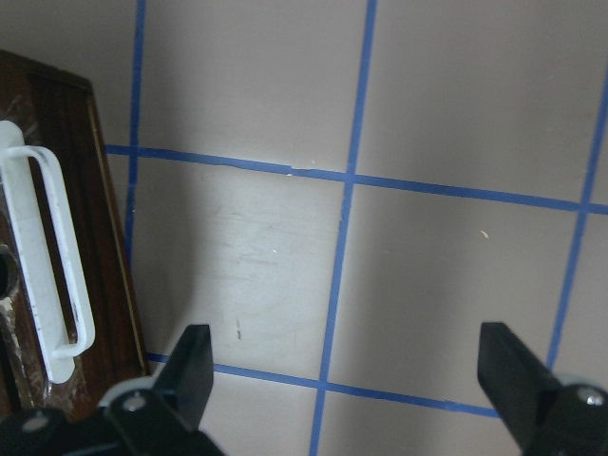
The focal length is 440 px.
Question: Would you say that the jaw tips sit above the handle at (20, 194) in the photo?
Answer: no

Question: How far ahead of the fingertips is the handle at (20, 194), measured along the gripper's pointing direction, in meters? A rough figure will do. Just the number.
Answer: 0.17

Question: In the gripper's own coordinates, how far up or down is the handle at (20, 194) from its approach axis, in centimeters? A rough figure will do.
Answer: 3 up

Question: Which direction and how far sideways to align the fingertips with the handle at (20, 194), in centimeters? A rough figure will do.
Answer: 23 left

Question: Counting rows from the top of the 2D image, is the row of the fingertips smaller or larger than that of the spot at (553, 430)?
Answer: smaller

